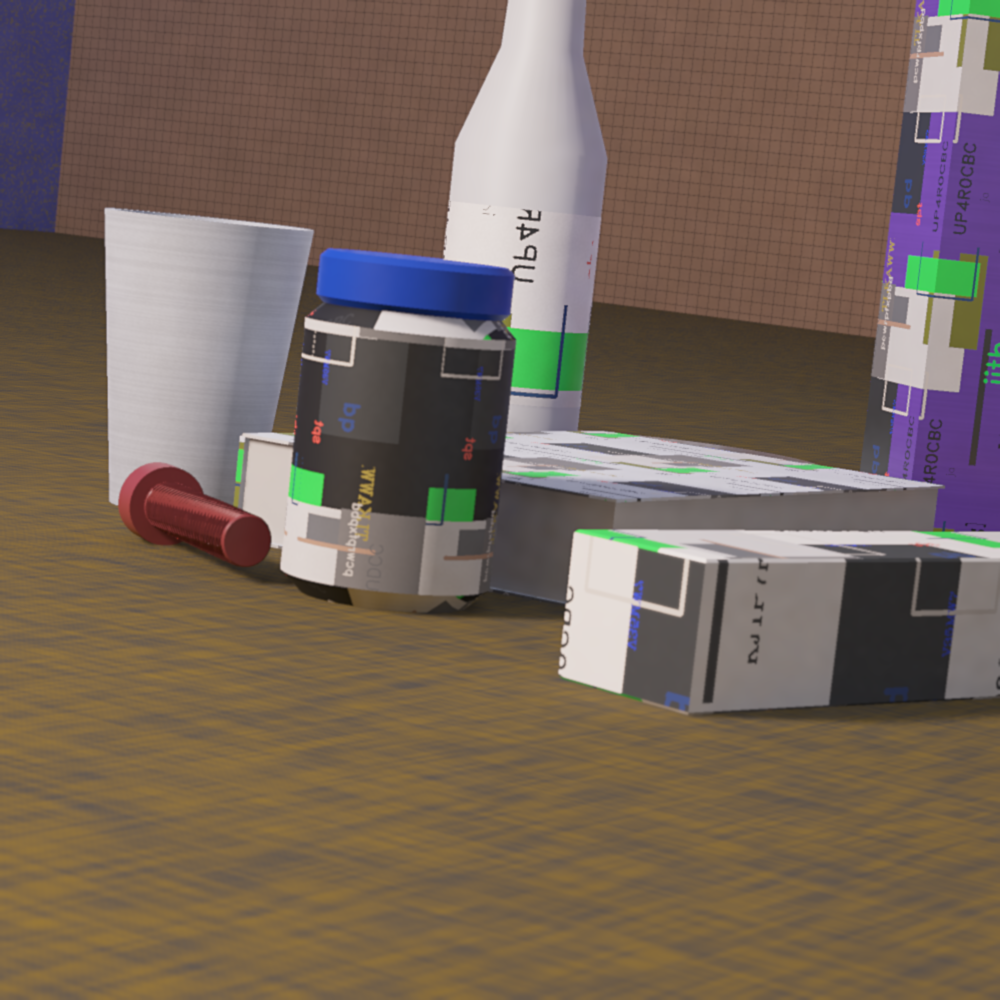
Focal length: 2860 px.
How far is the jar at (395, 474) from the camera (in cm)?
79.8
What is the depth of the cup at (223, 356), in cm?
97.5
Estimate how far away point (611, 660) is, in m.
0.704
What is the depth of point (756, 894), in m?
0.508
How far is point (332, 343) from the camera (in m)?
0.797
